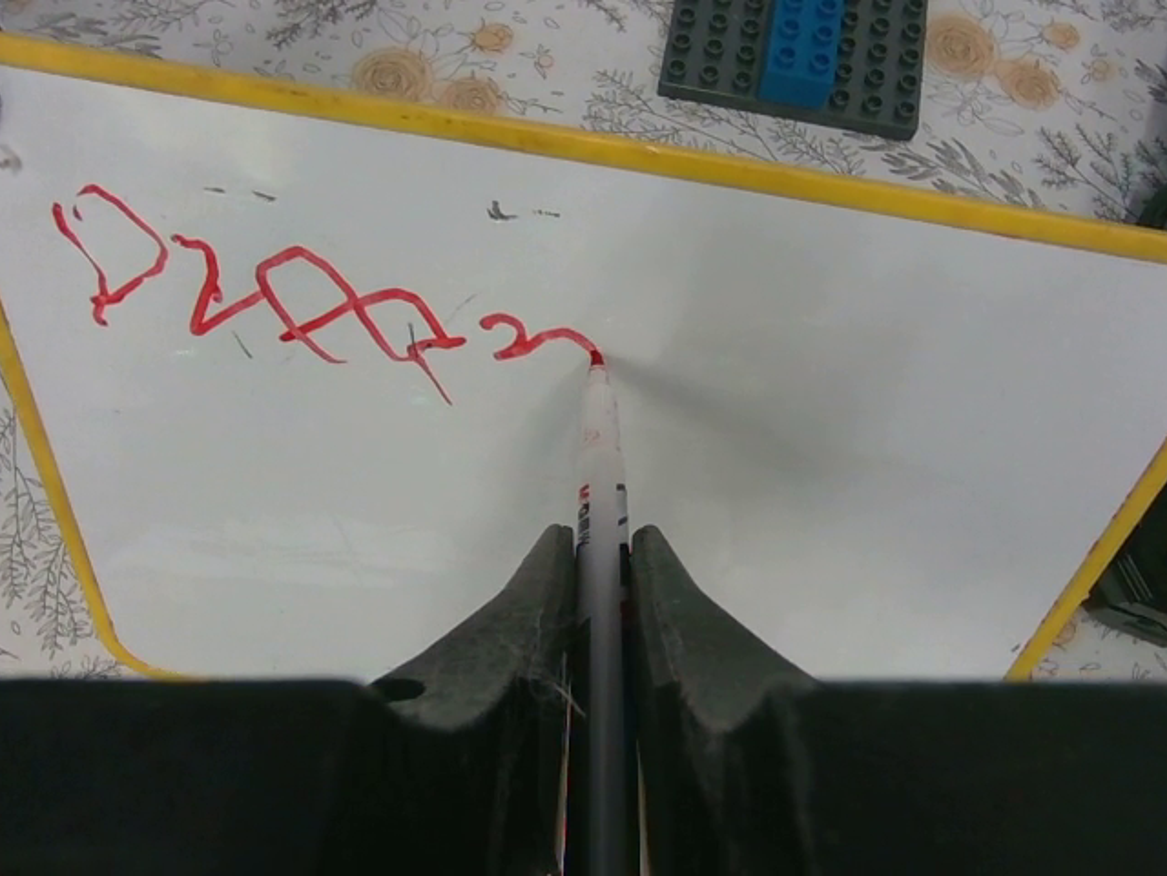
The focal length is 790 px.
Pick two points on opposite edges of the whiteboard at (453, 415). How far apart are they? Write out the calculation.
True size ≈ 29.2 cm
Edges: (19, 355), (1139, 511)
Apparent size = √((1139 − 19)² + (511 − 355)²) = 1131 px
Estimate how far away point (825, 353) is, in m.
0.18
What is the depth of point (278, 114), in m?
0.16
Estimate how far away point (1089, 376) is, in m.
0.18
